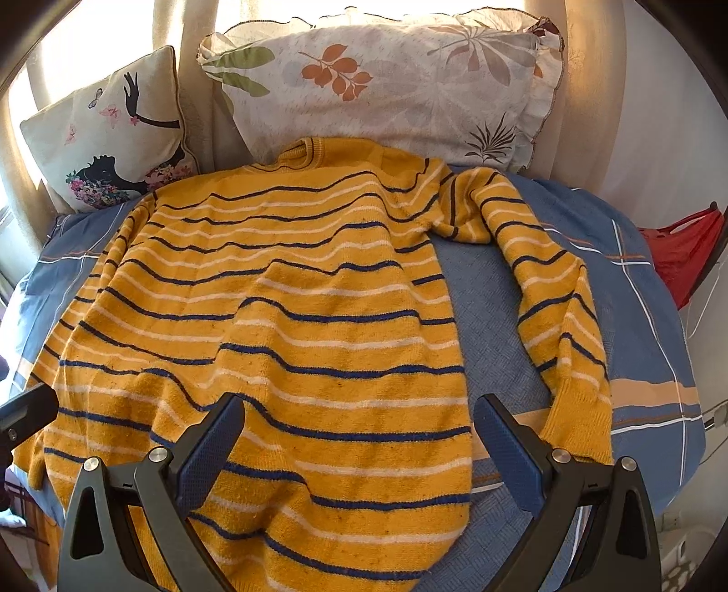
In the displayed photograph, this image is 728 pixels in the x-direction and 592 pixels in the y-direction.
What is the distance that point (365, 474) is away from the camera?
138 millimetres

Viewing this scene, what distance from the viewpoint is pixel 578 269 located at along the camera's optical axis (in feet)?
0.630

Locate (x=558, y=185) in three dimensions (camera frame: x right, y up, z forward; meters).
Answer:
(0.317, 0.204, 0.324)

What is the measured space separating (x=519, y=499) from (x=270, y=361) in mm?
149

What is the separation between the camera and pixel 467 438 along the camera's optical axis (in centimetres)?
14.1

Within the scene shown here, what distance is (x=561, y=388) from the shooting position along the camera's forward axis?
140 mm

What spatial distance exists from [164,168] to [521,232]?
50.1 cm

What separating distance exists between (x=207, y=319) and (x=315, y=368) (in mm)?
102

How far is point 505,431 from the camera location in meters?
0.080

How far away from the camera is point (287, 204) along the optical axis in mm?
272

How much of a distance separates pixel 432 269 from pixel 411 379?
10.2cm

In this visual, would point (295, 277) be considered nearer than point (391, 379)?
No

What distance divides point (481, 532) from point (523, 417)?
8.0cm

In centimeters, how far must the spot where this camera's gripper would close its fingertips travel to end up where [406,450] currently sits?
4.9

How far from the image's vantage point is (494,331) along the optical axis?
0.194m

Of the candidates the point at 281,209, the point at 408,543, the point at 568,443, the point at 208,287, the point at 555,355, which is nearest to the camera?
the point at 408,543

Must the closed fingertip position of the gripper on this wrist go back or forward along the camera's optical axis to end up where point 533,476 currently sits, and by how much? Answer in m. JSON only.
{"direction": "back", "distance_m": 0.070}

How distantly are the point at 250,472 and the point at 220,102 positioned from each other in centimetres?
47.3

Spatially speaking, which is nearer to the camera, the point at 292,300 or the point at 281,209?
the point at 292,300

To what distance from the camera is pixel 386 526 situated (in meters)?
0.112

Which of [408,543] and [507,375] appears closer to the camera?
[408,543]

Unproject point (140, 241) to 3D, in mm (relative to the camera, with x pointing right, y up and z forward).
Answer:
(-242, 80, 233)

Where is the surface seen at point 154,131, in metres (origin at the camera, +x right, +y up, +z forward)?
(-0.287, 0.256, 0.248)

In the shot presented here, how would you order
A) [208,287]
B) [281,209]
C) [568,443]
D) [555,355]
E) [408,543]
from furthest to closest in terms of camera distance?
1. [281,209]
2. [208,287]
3. [555,355]
4. [568,443]
5. [408,543]

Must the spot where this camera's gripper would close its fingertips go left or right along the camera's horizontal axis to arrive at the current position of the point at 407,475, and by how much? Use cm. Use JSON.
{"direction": "right", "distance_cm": 2.6}

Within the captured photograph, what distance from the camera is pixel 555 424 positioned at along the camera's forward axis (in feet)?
0.427

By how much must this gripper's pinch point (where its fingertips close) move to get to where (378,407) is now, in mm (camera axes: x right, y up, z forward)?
(11, -19, 30)
